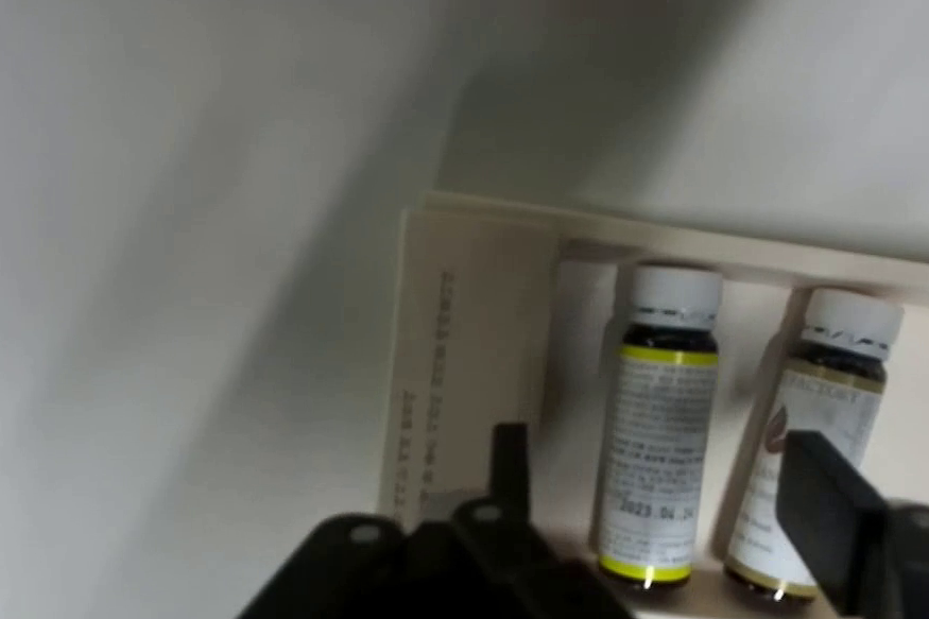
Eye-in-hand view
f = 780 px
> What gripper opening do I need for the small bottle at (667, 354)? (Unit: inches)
0.9 in.
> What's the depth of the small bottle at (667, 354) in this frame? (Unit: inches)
7.4 in.
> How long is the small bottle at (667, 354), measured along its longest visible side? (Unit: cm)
8.0 cm.
